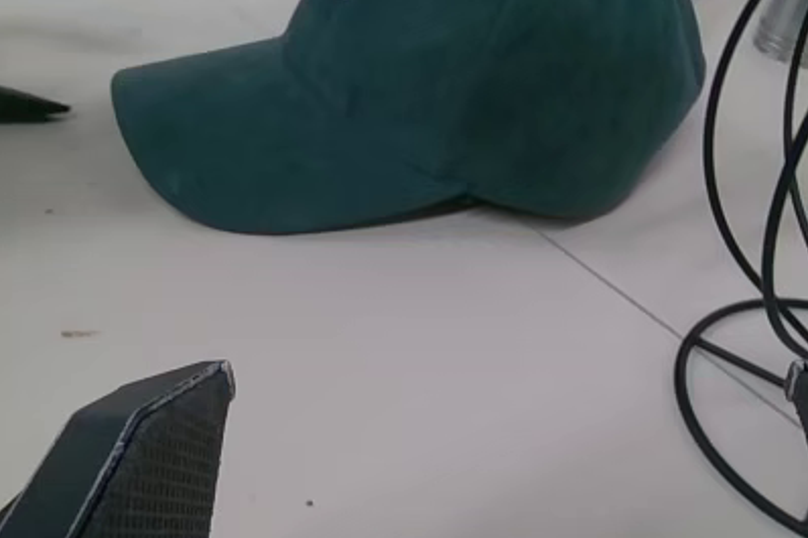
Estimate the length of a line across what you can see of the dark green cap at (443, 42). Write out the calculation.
True size ≈ 23.9 cm
Edges: (185, 57), (698, 28)
Size in the image = √((698 - 185)² + (57 - 28)²) = 514 px
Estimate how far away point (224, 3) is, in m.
0.46
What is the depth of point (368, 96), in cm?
33.9
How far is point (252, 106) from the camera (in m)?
0.36
